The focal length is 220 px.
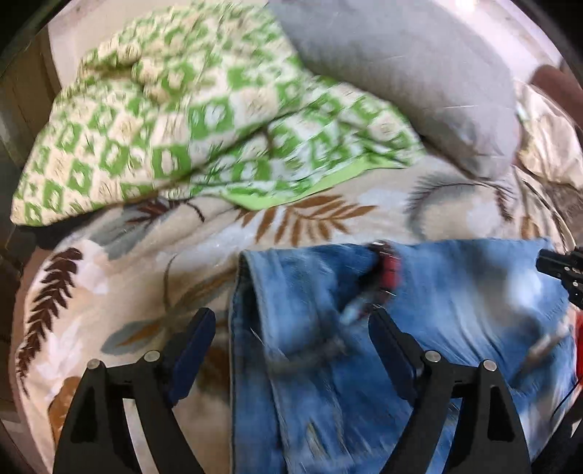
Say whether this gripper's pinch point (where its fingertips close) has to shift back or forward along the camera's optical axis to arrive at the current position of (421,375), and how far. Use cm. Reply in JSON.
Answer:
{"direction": "back", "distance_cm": 6.9}

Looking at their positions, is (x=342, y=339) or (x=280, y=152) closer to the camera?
(x=342, y=339)

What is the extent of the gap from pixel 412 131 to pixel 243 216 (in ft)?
0.97

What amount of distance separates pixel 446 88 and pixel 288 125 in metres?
0.26

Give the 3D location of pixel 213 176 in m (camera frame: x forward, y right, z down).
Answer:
(0.228, -0.085, -0.082)

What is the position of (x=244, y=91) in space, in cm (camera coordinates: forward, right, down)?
(18.0, -4.6, -16.0)

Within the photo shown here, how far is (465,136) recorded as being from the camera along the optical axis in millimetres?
248

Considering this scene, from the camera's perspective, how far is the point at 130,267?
0.18m

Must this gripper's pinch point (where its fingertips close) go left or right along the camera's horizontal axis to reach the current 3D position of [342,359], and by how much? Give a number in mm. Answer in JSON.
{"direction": "right", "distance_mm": 35}

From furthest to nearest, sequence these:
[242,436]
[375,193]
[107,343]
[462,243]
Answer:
1. [375,193]
2. [462,243]
3. [107,343]
4. [242,436]

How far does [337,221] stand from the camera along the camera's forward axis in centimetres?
23.3

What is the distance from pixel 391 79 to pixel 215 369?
410mm

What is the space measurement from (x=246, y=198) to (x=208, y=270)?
84 mm

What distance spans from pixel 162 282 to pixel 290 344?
13.3 cm

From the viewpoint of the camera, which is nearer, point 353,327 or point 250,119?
point 353,327

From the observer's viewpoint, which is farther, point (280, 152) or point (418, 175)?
point (418, 175)

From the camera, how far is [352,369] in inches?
5.18

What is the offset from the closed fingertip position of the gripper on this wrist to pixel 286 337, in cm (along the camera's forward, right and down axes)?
(1.1, -0.2, 2.3)

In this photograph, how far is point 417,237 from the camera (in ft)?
0.76

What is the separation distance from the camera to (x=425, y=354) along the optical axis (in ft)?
0.22

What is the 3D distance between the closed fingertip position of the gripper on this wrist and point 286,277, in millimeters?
29

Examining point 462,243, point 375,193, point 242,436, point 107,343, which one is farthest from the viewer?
point 375,193

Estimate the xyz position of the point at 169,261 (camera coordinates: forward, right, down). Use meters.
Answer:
(0.195, -0.116, 0.010)

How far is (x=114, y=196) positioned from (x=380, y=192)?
12.85 inches

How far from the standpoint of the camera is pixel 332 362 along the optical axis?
13.6cm

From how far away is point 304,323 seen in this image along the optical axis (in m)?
0.15

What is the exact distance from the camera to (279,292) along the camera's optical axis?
14.9 centimetres
